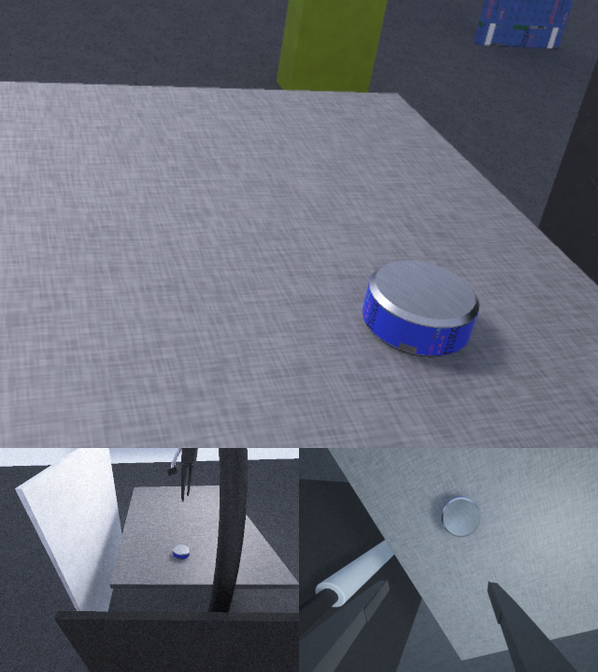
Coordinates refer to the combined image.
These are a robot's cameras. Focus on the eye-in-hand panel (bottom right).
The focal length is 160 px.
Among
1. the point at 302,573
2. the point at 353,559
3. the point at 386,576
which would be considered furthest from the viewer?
the point at 386,576

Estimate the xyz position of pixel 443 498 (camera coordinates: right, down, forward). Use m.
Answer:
(-0.011, -0.140, 0.358)

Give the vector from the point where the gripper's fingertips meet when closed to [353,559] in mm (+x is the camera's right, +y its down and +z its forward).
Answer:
(-408, -17, 588)

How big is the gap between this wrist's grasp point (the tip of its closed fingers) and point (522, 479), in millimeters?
340

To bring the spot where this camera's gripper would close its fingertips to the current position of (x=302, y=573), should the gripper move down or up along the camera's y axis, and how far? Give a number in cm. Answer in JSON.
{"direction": "down", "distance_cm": 2.7}

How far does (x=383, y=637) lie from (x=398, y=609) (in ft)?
0.585

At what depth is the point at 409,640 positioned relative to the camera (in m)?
1.489

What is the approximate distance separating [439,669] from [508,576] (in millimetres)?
1648

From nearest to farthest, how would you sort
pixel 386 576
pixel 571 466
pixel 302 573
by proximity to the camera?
pixel 571 466
pixel 302 573
pixel 386 576

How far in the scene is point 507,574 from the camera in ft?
1.394

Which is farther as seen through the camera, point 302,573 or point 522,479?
point 302,573

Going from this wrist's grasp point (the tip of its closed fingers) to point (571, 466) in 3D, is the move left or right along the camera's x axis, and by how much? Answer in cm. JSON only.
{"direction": "right", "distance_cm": 25.4}

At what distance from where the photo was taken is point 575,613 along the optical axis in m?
0.462

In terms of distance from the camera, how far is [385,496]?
36.6 centimetres

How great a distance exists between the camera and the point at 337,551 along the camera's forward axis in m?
0.630

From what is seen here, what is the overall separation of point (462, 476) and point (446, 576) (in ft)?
0.826

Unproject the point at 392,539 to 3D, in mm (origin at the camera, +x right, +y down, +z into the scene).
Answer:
(-143, -52, 407)

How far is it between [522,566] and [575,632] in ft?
0.988

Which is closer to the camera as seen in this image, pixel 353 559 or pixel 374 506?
pixel 374 506

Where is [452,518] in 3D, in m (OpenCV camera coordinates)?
(0.009, -0.089, 0.341)

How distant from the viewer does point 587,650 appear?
1.382m

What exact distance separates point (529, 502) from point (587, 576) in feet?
0.846

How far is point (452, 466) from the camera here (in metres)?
0.332

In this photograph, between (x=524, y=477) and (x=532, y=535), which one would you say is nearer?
(x=524, y=477)

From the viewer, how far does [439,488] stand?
35.1cm

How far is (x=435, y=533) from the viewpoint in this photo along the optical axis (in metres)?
0.392

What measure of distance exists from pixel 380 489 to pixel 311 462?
95.3 centimetres
